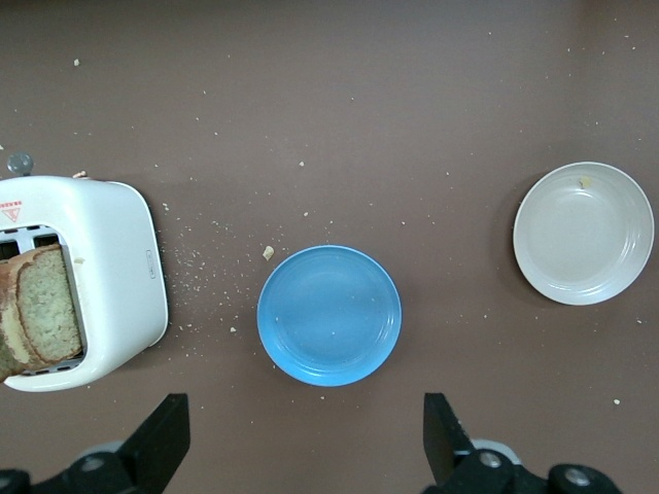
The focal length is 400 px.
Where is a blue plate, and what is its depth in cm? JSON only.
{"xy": [327, 314], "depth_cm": 56.3}
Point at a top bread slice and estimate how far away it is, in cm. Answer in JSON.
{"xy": [39, 331], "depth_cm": 35.3}
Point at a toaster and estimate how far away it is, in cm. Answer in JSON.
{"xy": [99, 221], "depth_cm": 41.6}
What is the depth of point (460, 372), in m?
0.582
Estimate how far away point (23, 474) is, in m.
0.100
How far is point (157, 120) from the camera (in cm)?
54.1
